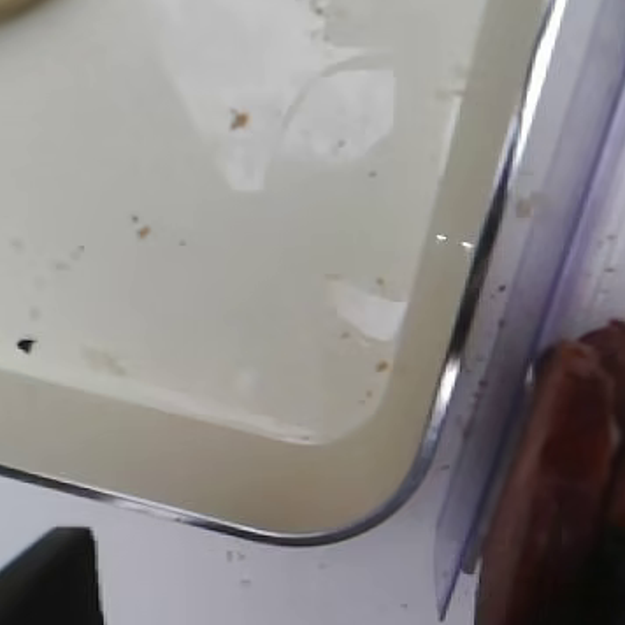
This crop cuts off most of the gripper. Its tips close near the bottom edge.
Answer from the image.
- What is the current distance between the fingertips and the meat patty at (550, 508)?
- 3.1 centimetres
